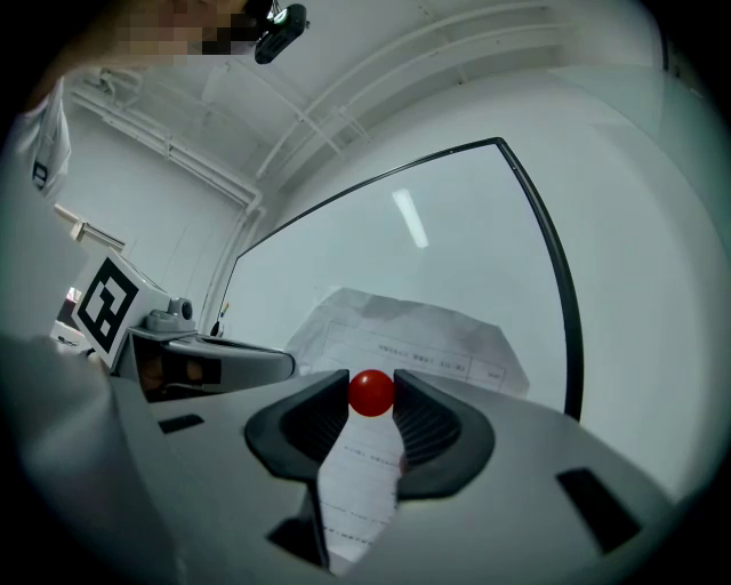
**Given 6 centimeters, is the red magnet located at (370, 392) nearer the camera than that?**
no

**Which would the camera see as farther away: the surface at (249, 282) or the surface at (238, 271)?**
the surface at (238, 271)

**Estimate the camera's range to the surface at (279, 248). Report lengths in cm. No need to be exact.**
roughly 51 centimeters

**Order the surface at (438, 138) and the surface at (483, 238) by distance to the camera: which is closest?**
the surface at (483, 238)

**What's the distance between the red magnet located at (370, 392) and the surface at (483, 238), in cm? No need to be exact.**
roughly 21 centimeters

